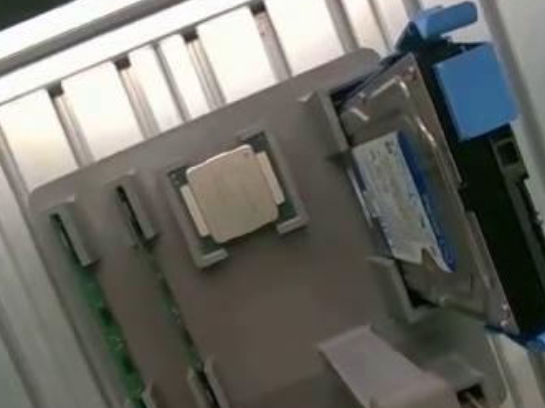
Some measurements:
Input: Is the breadth of the square silver processor seen at (x=230, y=194) smaller than 0.79 in? Answer yes or no.
Output: No.
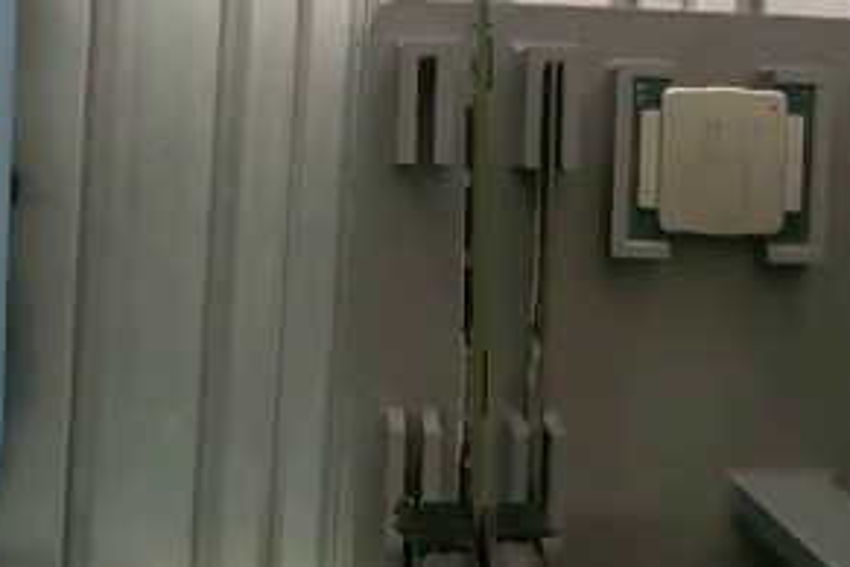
Input: Is the breadth of the square metal processor socket seen at (x=722, y=132) smaller than 3 in? Answer yes or no.
Output: Yes.
